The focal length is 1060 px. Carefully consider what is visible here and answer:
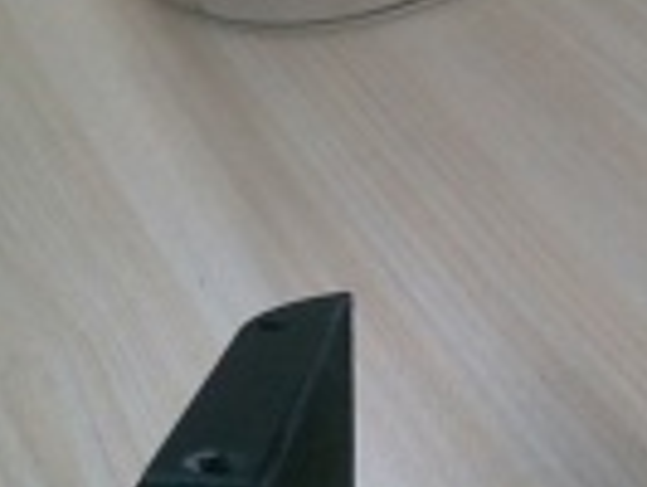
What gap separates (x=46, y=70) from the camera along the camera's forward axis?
240 millimetres

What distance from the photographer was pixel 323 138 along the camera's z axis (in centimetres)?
20.2

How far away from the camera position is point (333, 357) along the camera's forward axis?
9.6 centimetres

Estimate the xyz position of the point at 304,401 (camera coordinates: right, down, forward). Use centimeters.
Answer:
(-0.1, 1.3, 8.4)

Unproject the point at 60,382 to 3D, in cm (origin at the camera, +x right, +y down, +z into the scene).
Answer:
(-4.7, 2.6, 20.1)

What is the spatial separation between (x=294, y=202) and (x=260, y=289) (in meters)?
0.018

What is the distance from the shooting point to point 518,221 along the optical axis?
17.8 cm

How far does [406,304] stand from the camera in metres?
0.179

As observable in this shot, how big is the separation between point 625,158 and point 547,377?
0.132ft

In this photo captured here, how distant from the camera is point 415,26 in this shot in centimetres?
20.5

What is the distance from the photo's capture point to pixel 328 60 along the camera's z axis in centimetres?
20.9

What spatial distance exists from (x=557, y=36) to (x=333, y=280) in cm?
6.0

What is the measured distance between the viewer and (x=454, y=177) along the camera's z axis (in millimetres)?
186

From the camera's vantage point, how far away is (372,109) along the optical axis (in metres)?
0.200

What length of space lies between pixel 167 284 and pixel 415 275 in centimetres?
4.9

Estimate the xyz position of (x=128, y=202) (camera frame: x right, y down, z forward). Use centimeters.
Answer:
(-3.7, -0.8, 21.4)
